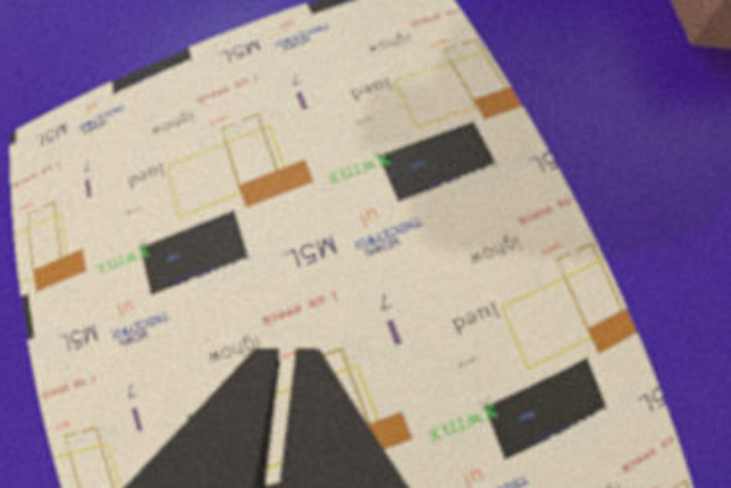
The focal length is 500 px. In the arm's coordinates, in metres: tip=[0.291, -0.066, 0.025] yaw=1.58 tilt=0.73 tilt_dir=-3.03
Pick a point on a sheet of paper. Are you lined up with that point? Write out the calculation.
Sheet of paper: pixel (364, 253)
Going straight down, the gripper lands at: (325, 368)
Offset right in the picture ≈ 0.013 m
Offset up in the picture ≈ 0.038 m
Picture right, in the arm's axes = (cos(yaw), sin(yaw)) = (cos(1.58), sin(1.58)) = (-0.009, 1.000)
Picture up, in the arm's axes = (-sin(yaw), cos(yaw)) = (-1.000, -0.009)
Move = offset right · picture right + offset up · picture up = 0.013 · (-0.009, 1.000) + 0.038 · (-1.000, -0.009) = (-0.038, 0.013) m
Goal = tip + move = (0.291, -0.066) + (-0.038, 0.013) = (0.253, -0.053) m
Distance to move = √((-0.038)² + 0.013²) = 0.040 m
Lined up (within 0.02 m)? 0.040 ≥ 0.02, so no
